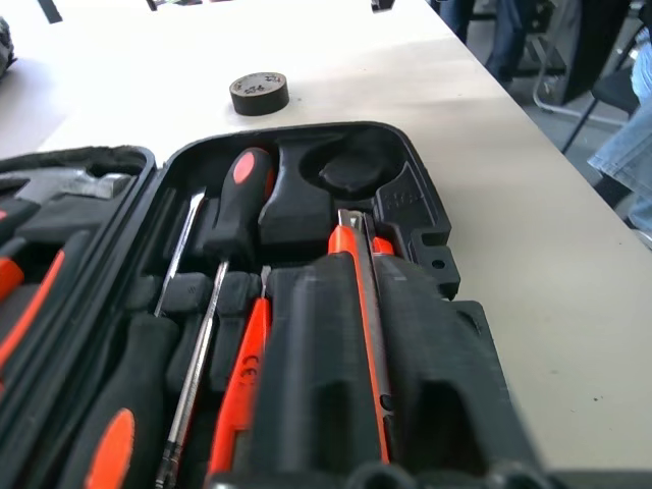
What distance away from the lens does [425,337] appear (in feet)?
0.220

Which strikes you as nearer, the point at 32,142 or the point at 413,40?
the point at 32,142

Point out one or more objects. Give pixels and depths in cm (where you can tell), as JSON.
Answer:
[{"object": "knife", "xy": [363, 306]}, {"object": "slim orange tester", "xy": [245, 377], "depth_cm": 13.2}]

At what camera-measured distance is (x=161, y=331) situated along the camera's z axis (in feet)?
0.487

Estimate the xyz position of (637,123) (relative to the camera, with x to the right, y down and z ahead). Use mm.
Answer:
(460, -184, 581)

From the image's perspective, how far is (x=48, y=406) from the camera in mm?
126

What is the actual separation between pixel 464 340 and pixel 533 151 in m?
0.225

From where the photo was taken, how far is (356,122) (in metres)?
0.236

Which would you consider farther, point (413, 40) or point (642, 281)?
point (413, 40)

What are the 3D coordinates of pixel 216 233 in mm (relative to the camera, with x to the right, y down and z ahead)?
(-49, -7, 183)

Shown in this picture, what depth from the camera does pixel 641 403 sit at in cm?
13.3

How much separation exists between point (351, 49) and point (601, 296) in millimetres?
355

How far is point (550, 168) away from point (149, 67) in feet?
1.405

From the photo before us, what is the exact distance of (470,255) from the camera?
191 millimetres

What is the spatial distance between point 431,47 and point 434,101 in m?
0.127

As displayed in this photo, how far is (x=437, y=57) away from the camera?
37.9 cm

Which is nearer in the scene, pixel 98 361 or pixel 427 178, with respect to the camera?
pixel 98 361

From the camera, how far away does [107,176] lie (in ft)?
0.764
